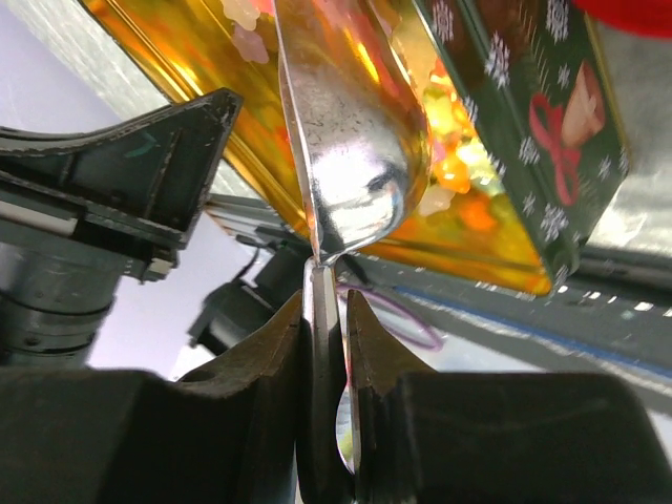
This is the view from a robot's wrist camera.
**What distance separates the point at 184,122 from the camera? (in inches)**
Around 8.1 inches.

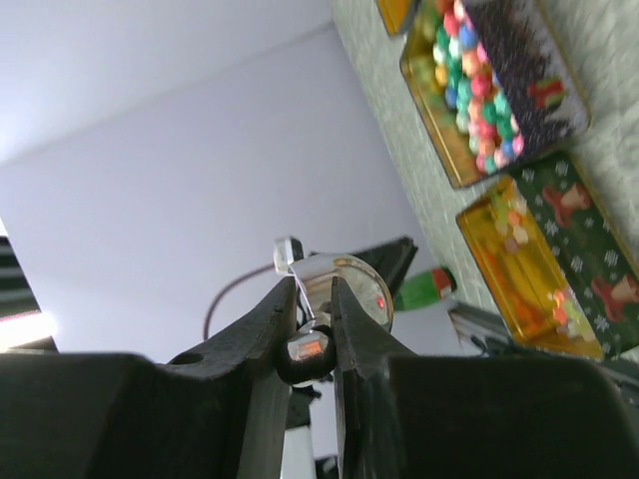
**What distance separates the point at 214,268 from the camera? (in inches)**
Around 35.1 inches.

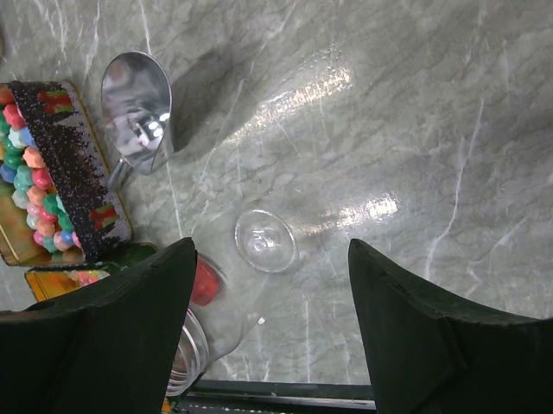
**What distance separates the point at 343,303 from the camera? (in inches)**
Around 10.5 inches.

